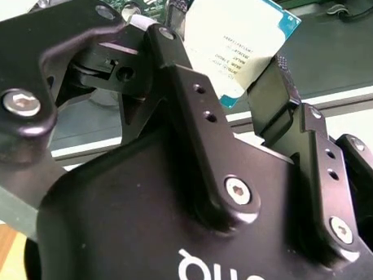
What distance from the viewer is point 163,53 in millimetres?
93

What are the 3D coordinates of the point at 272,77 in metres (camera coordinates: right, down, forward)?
(0.034, -0.024, 0.128)

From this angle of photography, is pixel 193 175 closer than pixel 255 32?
Yes

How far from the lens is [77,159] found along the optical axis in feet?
0.88

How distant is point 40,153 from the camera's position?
0.07 meters

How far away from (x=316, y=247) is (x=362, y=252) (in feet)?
0.04

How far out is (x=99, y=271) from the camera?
0.158 ft

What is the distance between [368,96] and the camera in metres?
0.21

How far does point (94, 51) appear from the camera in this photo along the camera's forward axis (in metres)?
0.10

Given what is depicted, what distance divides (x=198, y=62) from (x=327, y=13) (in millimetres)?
232

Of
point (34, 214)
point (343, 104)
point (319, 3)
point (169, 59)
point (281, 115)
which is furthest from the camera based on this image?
point (319, 3)

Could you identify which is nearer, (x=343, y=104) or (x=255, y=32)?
(x=255, y=32)

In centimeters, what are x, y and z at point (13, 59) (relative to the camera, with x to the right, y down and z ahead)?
(-3.7, -1.7, 6.9)

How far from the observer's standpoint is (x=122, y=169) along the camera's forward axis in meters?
0.06

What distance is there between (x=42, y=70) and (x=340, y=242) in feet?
0.24

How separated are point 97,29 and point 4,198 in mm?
51

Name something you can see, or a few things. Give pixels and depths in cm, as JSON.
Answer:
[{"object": "cpu", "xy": [242, 16], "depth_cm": 13.2}]

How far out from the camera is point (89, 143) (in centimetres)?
25.7
